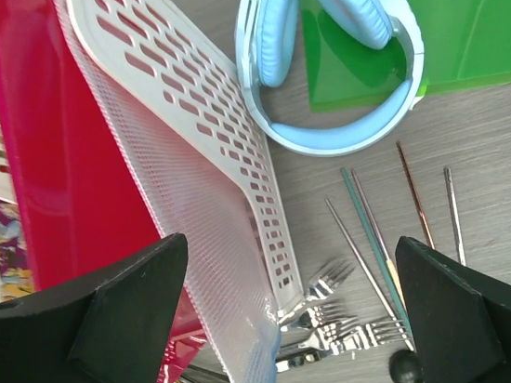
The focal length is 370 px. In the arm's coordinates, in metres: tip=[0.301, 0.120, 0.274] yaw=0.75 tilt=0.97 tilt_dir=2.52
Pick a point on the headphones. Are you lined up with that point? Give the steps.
Headphones: pixel (370, 6)
Spot straight below the gripper: (356, 233)
Offset right in the picture ≈ 0.023 m
Offset up in the picture ≈ 0.201 m
Picture right, in the arm's axes = (cos(yaw), sin(yaw)) = (cos(0.75), sin(0.75)) = (0.732, 0.682)
Picture up, in the arm's axes = (-sin(yaw), cos(yaw)) = (-0.682, 0.732)
Move = offset right × picture right + offset up × picture up = 0.023 × (0.732, 0.682) + 0.201 × (-0.682, 0.732) = (-0.120, 0.163) m
Goal = tip + move = (0.301, 0.120) + (-0.120, 0.163) = (0.181, 0.283) m
Distance to move = √((-0.120)² + 0.163²) = 0.202 m
Lined up (within 0.02 m)? 0.202 ≥ 0.02, so no
